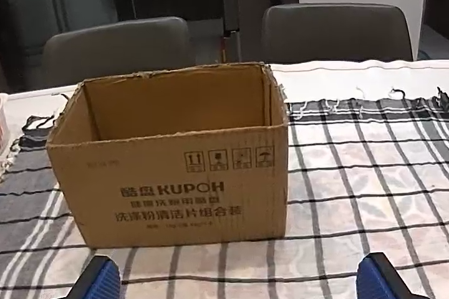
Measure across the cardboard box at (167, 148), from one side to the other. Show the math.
True span ~ 20.4 cm
Edge pixels: (162, 71), (175, 244)
Span in the image = sqrt((175 - 162)**2 + (244 - 71)**2) = 173 px
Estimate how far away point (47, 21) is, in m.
1.608
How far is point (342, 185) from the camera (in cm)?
48.8
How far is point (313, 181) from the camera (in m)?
0.497
